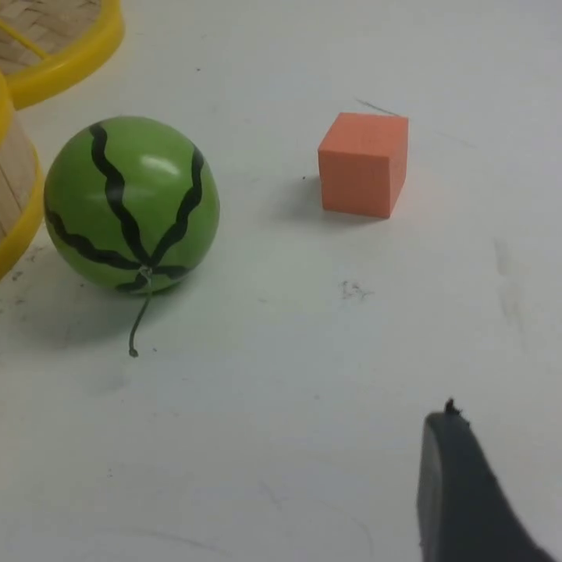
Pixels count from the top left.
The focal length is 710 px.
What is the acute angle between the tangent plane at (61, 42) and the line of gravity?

89°

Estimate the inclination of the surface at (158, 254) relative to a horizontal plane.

88°

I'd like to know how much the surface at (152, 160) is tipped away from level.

35°

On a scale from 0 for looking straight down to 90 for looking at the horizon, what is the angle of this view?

46°

